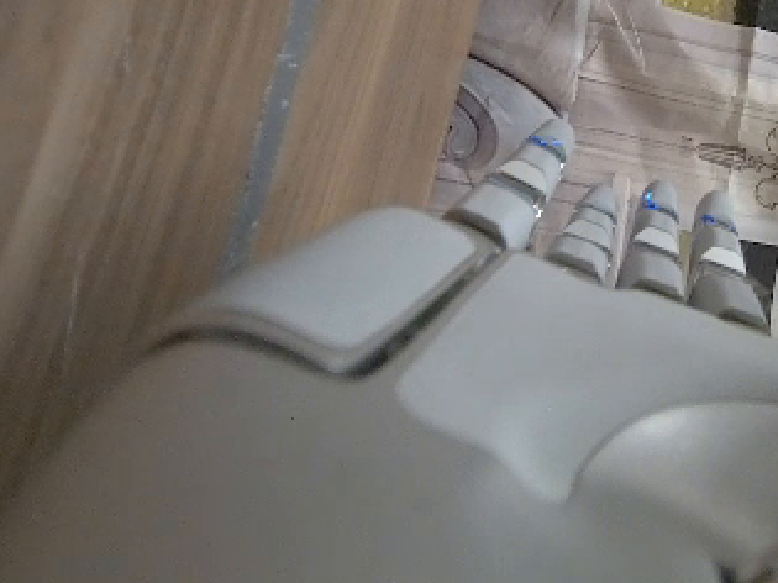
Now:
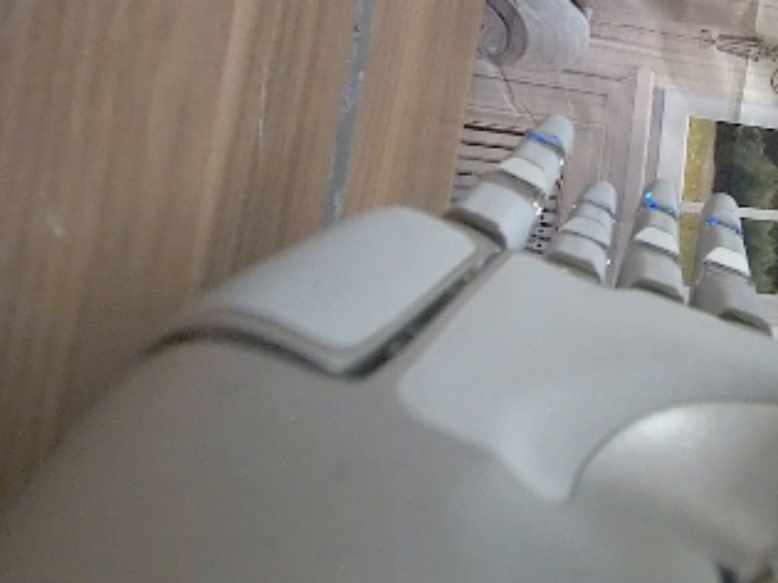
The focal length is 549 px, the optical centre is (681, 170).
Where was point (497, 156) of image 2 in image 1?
hidden
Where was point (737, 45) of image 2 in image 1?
[719, 154]
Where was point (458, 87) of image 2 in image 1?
[412, 196]
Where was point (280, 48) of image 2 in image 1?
[110, 220]
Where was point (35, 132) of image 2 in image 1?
out of view
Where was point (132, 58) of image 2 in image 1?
out of view
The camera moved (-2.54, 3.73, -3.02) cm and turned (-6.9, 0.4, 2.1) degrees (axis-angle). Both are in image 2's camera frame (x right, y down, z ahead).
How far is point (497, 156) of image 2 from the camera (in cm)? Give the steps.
Same point in image 1: hidden, so can't triangulate
Depth ≈ 51.5 cm
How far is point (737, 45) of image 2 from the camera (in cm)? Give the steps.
Same point in image 1: (719, 154)
Lens distortion: small, but non-square pixels can throw off triangulation
Depth ≈ 55.3 cm
